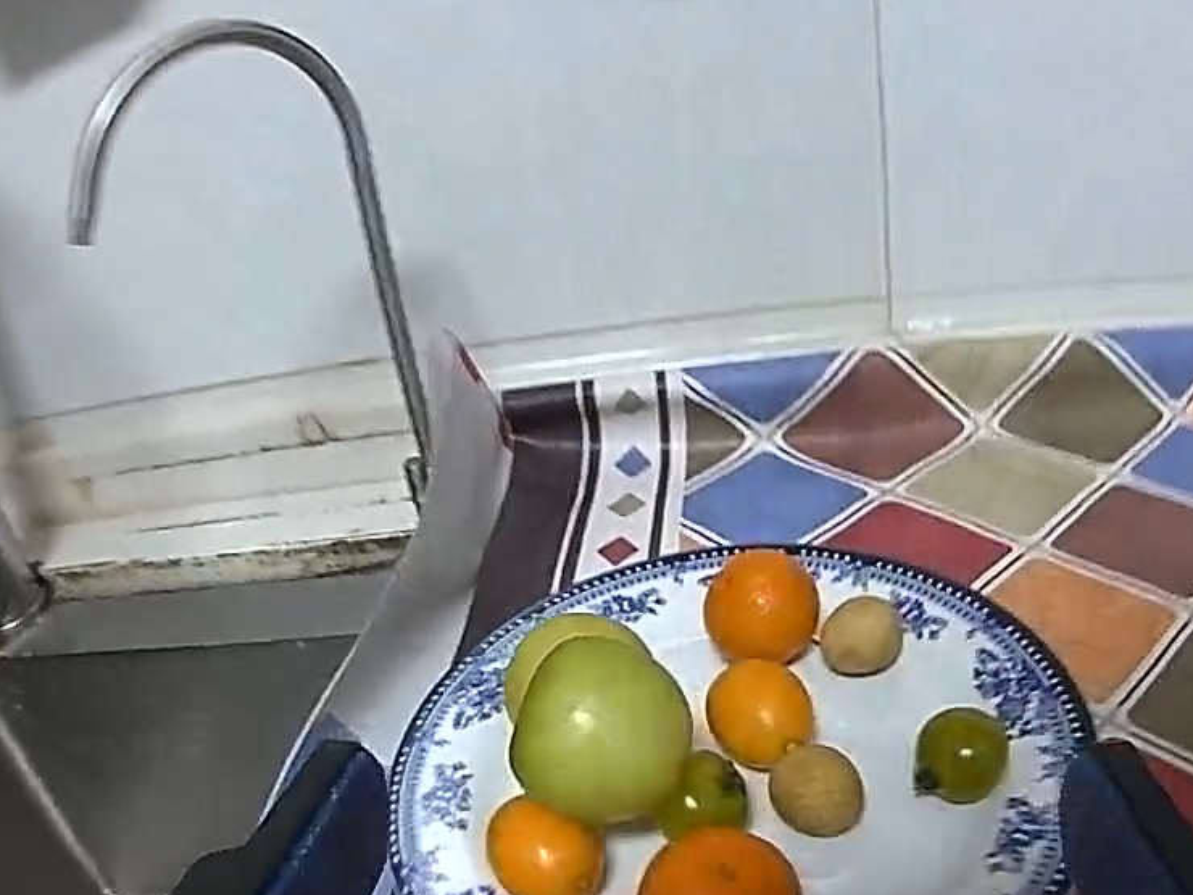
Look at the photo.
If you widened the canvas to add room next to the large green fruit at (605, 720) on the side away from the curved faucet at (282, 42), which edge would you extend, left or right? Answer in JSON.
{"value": "right"}
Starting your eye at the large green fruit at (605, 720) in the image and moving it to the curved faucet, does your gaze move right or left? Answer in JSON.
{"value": "left"}
